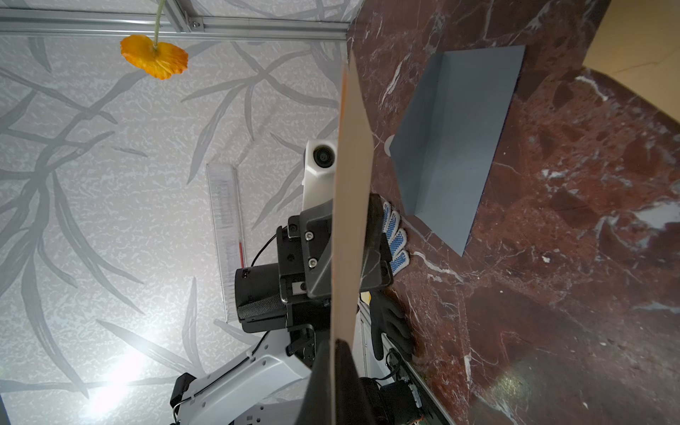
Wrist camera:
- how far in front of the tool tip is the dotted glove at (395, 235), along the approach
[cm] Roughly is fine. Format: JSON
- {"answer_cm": 35}
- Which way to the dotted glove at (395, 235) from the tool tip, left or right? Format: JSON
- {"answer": "right"}
